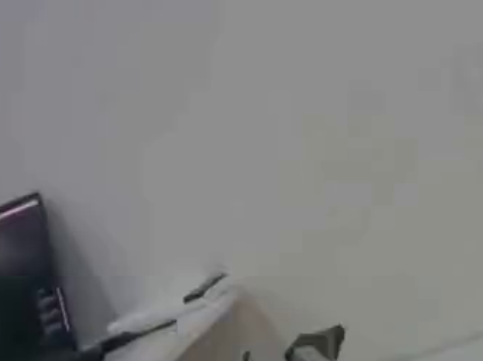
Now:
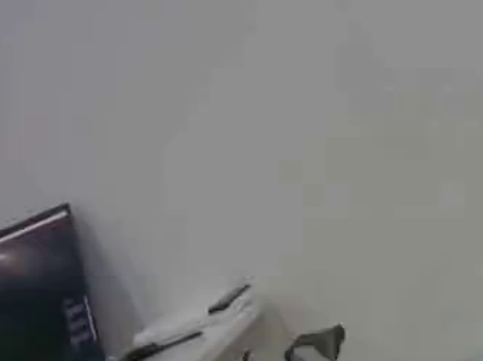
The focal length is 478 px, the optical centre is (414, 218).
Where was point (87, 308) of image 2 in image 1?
[60, 297]
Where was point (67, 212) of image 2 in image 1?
[37, 201]
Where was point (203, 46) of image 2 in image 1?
[176, 34]
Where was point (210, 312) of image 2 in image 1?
[185, 301]
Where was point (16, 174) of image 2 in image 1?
out of view
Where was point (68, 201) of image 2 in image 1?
[39, 189]
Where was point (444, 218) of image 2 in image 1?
[419, 208]
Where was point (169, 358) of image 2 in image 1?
[143, 347]
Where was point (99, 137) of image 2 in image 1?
[70, 125]
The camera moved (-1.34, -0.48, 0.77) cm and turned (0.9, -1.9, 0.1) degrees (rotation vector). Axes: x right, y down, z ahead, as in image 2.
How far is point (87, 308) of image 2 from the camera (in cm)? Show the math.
Same point in image 1: (60, 297)
Lens distortion: small
Corrected for the turn = (60, 297) rotated by (-0.9, 1.9, -0.1) degrees = (83, 303)
Shift in y = 303 - 308 = -5 px, too small to triangulate
Depth ≈ 73.4 cm
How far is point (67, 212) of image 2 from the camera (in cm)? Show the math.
Same point in image 1: (37, 201)
Lens distortion: small
Corrected for the turn = (37, 201) rotated by (-0.9, 1.9, -0.1) degrees = (62, 209)
Shift in x = 62 - 67 = -5 px, too small to triangulate
Depth ≈ 74.8 cm
